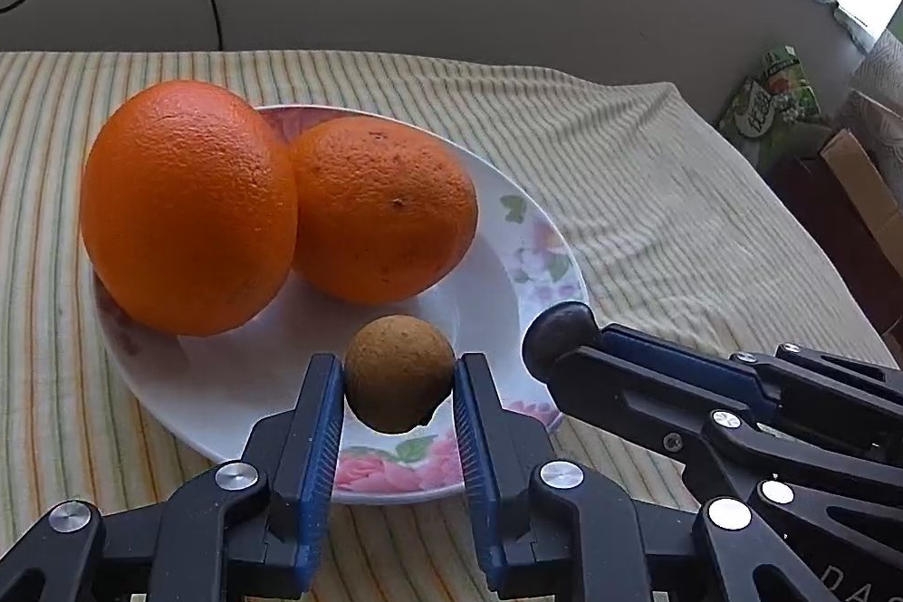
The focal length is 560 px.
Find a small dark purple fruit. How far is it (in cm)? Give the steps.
Pixel: (560, 332)
Opposite edges: (524, 361), (593, 313)
Size in pixels = sqrt((593 - 524)^2 + (361 - 313)^2) = 84 px
Real size: about 2.4 cm
Depth = focal length * real size / size in pixels = 560 * 2.4 / 84 = 16.0 cm
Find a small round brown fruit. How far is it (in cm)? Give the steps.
Pixel: (398, 382)
Opposite edges: (387, 434), (406, 315)
Size in pixels = sqrt((406 - 387)^2 + (434 - 315)^2) = 121 px
Real size: about 2.7 cm
Depth = focal length * real size / size in pixels = 560 * 2.7 / 121 = 12.5 cm
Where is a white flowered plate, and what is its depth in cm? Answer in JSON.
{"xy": [528, 260], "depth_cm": 22.3}
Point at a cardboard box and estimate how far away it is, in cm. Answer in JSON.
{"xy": [863, 187], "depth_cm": 60.2}
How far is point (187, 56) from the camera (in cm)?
31.0
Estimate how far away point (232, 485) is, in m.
0.076
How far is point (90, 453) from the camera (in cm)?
14.2
